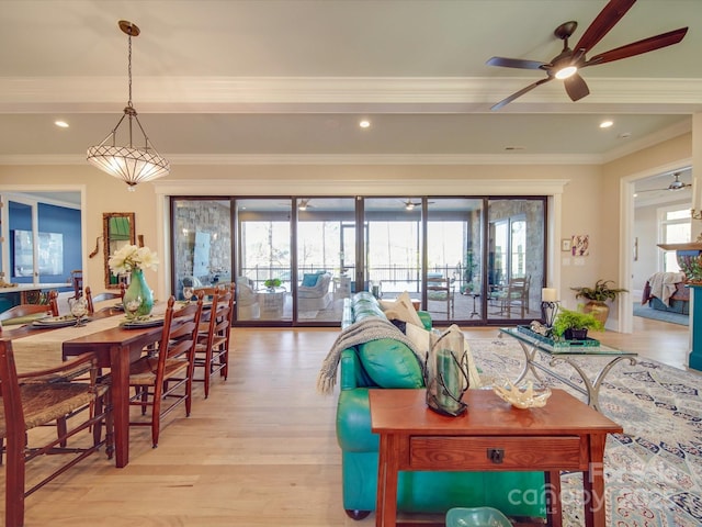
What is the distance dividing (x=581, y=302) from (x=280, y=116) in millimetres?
5647

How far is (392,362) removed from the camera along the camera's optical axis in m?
1.45

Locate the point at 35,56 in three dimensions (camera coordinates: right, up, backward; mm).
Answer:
(-2681, 1758, -2570)

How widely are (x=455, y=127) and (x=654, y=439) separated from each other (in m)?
3.64

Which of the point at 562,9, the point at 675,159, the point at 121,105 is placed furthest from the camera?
the point at 675,159

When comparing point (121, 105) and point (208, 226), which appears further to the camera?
point (208, 226)

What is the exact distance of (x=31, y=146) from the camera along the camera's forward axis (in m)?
4.68

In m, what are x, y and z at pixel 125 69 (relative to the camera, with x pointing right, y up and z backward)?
(-2.06, 1.77, -2.77)

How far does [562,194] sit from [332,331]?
15.1ft

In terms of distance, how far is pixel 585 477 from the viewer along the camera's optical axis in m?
1.05

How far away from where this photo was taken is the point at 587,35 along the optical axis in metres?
1.97

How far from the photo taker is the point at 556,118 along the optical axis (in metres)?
3.74

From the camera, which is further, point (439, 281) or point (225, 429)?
point (439, 281)

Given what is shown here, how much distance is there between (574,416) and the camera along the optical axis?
1087mm

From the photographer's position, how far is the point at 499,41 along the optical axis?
2.44m

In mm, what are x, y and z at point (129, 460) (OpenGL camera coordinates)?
(-1396, -1243, -1909)

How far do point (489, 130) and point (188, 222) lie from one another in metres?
5.16

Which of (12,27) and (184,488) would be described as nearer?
(184,488)

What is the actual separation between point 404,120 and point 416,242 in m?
2.38

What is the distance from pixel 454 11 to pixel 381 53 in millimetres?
637

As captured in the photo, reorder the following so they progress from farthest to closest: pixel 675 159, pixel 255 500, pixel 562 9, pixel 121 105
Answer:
pixel 675 159
pixel 121 105
pixel 562 9
pixel 255 500

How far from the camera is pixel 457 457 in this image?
1.04m

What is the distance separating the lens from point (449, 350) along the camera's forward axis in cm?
116
